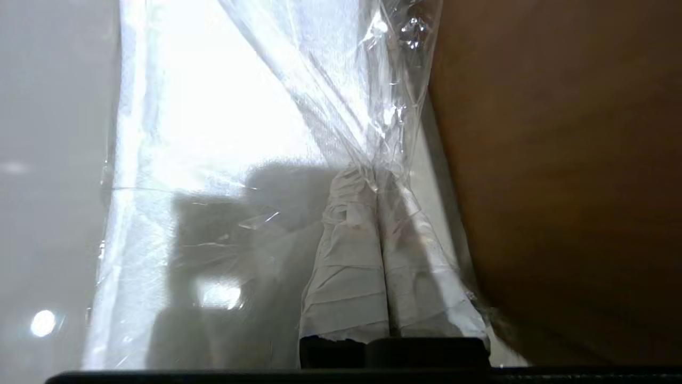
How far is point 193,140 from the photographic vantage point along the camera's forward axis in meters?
0.140

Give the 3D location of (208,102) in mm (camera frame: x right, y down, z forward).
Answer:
(-56, -38, 142)

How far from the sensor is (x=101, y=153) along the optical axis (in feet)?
0.489

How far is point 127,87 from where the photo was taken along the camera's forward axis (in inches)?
5.38

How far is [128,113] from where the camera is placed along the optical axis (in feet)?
0.447

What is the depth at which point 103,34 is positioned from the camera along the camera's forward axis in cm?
14.5

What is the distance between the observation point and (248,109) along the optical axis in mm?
144

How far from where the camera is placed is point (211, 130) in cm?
14.1

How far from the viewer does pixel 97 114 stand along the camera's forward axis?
0.486 feet

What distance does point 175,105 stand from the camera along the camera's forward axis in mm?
140
